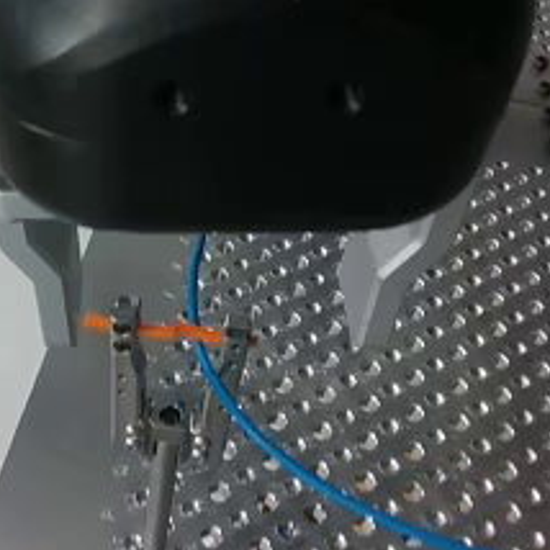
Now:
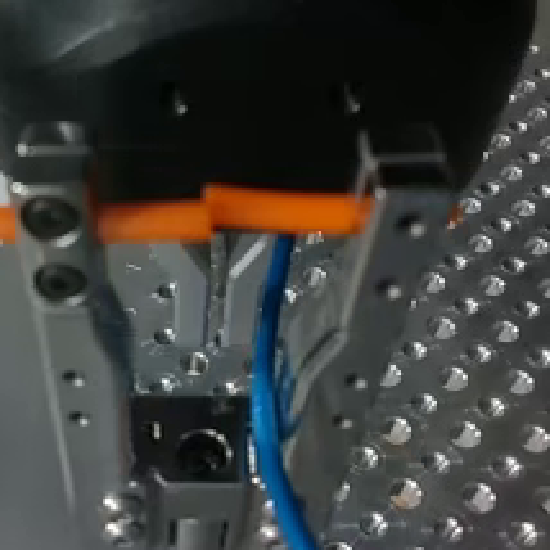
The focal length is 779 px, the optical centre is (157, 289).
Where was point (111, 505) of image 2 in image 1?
[129, 430]
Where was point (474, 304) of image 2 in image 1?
[400, 356]
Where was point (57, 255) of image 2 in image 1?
[123, 337]
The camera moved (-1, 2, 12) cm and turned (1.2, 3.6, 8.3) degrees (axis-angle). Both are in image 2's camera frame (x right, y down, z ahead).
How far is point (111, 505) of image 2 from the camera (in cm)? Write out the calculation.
In image 1: (129, 430)
Lens distortion: small
Corrected for the turn = (129, 430) rotated by (-1.2, -3.6, -8.3) degrees = (102, 454)
Disparity in y = 454 - 505 = -51 px
Pixels from centre = 454 - 289 = 165 px
Depth = (focal length × move down - pixels from centre × move ahead) / disparity = (779 × 2 - 165 × 12) / (-51) = (1558 - 1980) / (-51) = -422 / (-51) = 8.3 cm
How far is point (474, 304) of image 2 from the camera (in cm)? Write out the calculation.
In image 1: (400, 356)
Lens distortion: small
Corrected for the turn = (400, 356) rotated by (-1.2, -3.6, -8.3) degrees = (356, 339)
Disparity in x = 356 - 474 = -118 px
Pixels from centre = 356 - 157 = 199 px
Depth = (focal length × move right - pixels from centre × move ahead) / disparity = (779 × (-1) - 199 × 12) / (-118) = (-779 - 2388) / (-118) = -3167 / (-118) = 26.8 cm
